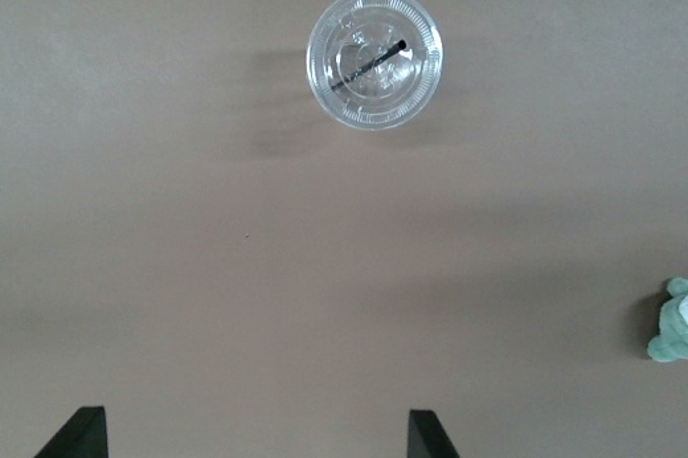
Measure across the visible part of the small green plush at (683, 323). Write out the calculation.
Real span: about 8.5 cm
Edge pixels: (681, 359), (687, 279)
Apparent span = sqrt((687 - 681)^2 + (359 - 279)^2) = 80 px
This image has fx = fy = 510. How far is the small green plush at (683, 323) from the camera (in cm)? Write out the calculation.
Distance = focal length * real span / apparent span = 510 * 8.5 / 80 = 54.2 cm
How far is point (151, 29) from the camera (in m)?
0.496
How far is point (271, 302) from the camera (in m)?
0.559
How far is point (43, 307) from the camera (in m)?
0.563
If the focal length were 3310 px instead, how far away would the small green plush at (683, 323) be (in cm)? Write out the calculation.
Distance = focal length * real span / apparent span = 3310 * 8.5 / 80 = 351.7 cm
